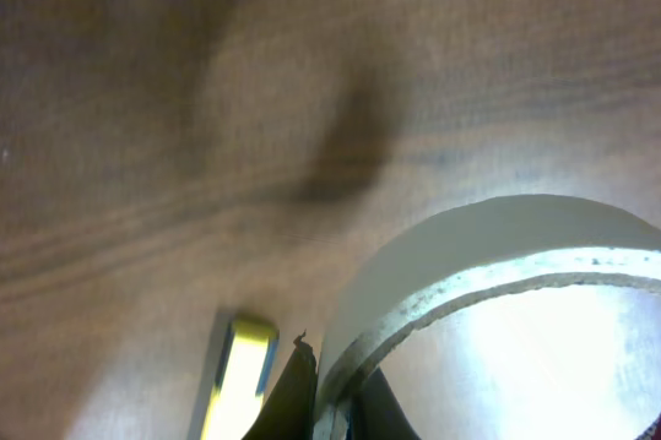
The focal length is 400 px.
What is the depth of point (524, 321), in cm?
19.2
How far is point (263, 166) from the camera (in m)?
0.167
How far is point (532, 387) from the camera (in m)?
0.206
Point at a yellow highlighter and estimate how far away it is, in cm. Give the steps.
Pixel: (253, 336)
Opposite edges: (216, 377), (263, 389)
Size in the image = sqrt((263 - 216)^2 + (389 - 377)^2) = 49 px
Physical size ≈ 2.3 cm
Distance = focal length * physical size / size in the image = 400 * 2.3 / 49 = 18.8 cm
